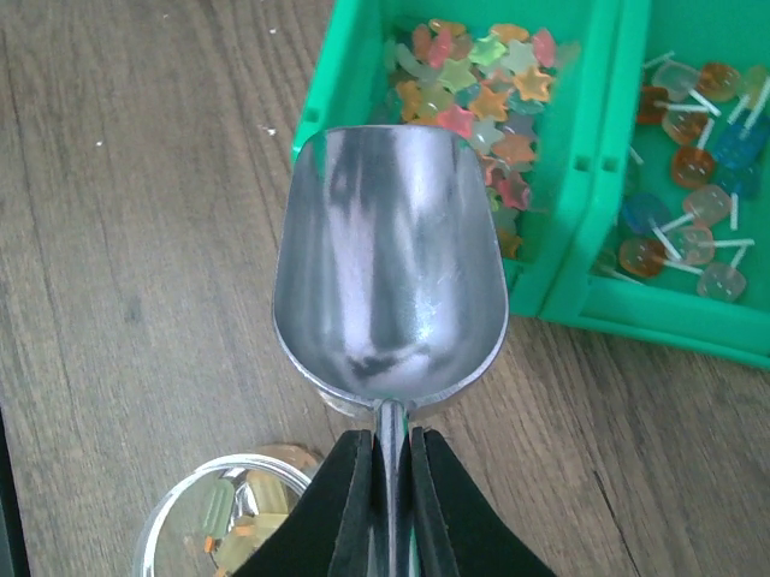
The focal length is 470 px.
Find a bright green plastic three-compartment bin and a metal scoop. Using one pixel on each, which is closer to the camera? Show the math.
Bright green plastic three-compartment bin: pixel (586, 132), depth ~ 18.7 cm
Metal scoop: pixel (391, 295), depth ~ 11.7 cm
Depths: 11.7 < 18.7
Closer to the camera: metal scoop
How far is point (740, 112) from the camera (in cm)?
25.4
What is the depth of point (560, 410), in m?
0.25
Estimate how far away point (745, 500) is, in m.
0.23
